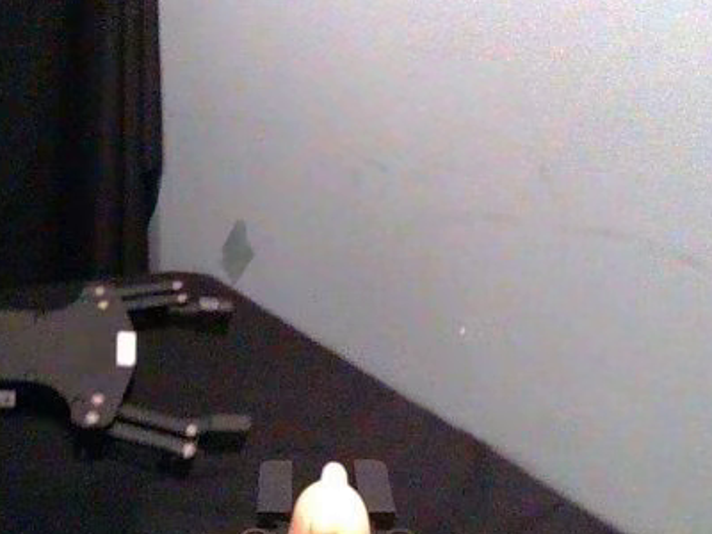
[request] Looking at this photo, what's the depth of the spot at pixel [559, 298]? Reply in plain English.
[reply] Relative to the camera, the spot at pixel [559, 298] sits at a depth of 18.8 in.
[request] Which one is closer up, the spot at pixel [40, 522] or the spot at pixel [248, 127]? Reply in plain English.
[reply] In the comparison between the spot at pixel [40, 522] and the spot at pixel [248, 127], the closer to the camera is the spot at pixel [40, 522].
[request] Tell me: the spot at pixel [403, 465] or the spot at pixel [292, 8], which is nearer the camera? Reply in plain English.
[reply] For the spot at pixel [403, 465] versus the spot at pixel [292, 8], closer to the camera is the spot at pixel [403, 465].
[request] What's the depth to the spot at pixel [100, 451]? Reply in plain English.
[reply] The camera's distance to the spot at pixel [100, 451] comes out to 11.5 in.
